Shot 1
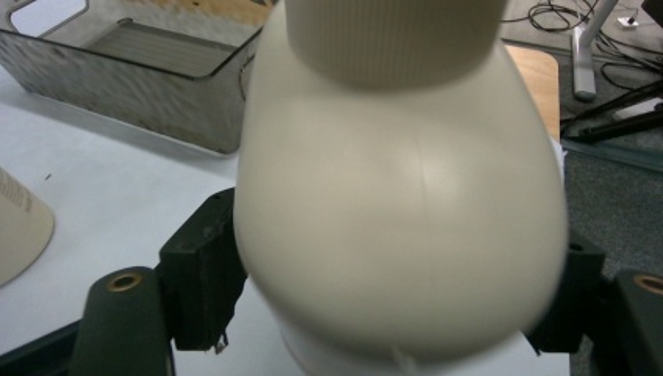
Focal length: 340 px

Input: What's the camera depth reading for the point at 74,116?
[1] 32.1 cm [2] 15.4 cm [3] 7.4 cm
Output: [1] 32.1 cm
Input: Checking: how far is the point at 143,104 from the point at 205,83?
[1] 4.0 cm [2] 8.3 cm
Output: [2] 8.3 cm
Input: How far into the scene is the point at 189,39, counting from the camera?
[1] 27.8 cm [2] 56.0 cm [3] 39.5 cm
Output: [3] 39.5 cm
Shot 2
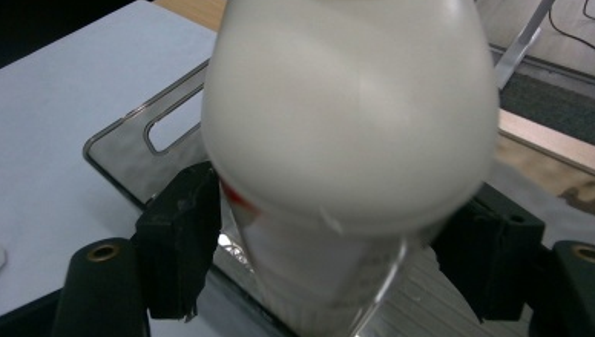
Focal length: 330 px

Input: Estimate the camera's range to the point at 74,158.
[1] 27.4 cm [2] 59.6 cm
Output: [1] 27.4 cm
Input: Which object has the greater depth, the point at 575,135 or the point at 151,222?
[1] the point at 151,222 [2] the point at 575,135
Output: [2] the point at 575,135
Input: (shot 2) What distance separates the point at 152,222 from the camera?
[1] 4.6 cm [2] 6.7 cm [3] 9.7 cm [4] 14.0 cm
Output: [2] 6.7 cm
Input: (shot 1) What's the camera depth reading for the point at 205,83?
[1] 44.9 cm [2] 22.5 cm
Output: [2] 22.5 cm
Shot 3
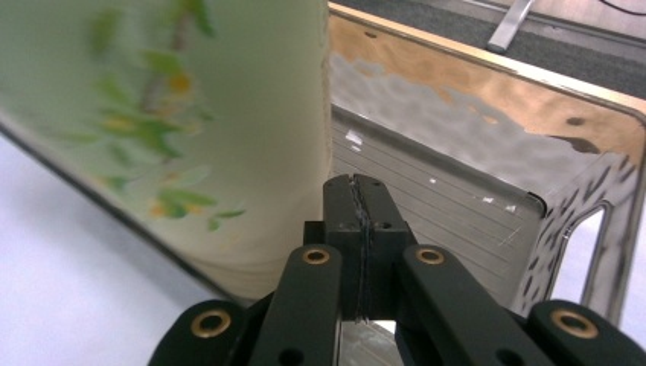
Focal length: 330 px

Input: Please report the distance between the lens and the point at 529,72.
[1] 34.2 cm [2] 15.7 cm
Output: [2] 15.7 cm
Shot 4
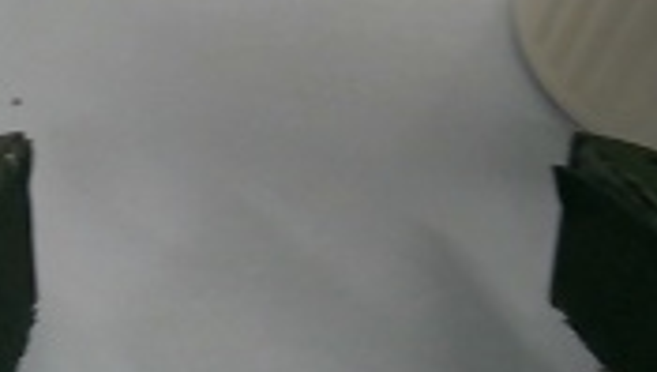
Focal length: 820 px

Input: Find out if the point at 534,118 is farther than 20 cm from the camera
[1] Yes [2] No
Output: [2] No
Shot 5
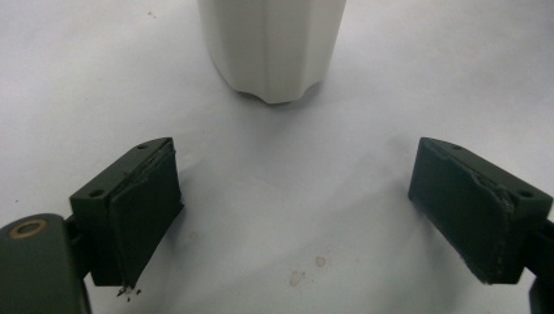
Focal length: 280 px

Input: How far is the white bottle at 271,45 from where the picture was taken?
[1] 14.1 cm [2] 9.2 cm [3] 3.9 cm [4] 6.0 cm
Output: [2] 9.2 cm
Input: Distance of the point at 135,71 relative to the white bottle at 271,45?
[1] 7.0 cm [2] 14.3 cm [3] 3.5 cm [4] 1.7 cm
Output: [1] 7.0 cm
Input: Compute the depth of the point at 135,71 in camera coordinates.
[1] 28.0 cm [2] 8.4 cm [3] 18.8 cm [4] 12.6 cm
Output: [4] 12.6 cm
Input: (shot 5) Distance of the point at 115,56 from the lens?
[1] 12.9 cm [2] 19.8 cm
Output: [1] 12.9 cm
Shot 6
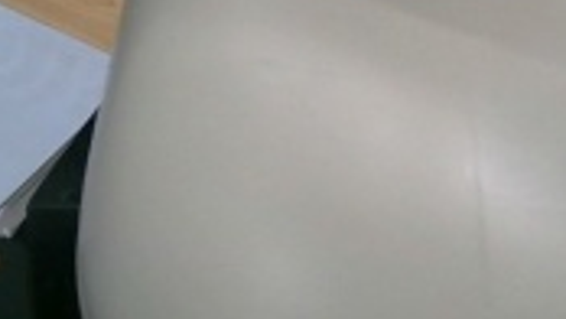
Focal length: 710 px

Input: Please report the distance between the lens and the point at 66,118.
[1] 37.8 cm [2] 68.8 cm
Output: [1] 37.8 cm
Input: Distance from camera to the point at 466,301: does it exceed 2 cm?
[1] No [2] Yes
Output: [2] Yes
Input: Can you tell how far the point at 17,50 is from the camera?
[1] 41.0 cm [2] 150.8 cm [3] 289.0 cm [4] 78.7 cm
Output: [1] 41.0 cm
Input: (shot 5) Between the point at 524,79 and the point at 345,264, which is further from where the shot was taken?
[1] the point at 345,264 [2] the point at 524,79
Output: [2] the point at 524,79
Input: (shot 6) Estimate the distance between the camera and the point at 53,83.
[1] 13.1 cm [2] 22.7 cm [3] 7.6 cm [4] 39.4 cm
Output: [4] 39.4 cm
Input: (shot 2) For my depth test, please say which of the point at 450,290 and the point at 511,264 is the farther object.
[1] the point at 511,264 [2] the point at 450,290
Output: [2] the point at 450,290
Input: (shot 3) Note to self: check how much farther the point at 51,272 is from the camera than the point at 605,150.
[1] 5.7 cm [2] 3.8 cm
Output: [2] 3.8 cm
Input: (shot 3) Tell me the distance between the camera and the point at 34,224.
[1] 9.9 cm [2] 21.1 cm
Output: [2] 21.1 cm
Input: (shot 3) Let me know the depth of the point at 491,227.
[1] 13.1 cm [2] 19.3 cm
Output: [2] 19.3 cm
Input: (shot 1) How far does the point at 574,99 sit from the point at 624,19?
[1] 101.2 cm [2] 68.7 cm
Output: [2] 68.7 cm
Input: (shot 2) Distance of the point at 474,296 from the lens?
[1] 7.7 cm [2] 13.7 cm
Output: [1] 7.7 cm
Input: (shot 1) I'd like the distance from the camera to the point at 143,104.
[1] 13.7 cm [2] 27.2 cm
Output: [2] 27.2 cm
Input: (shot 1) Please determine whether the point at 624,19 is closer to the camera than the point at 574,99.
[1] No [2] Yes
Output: [1] No
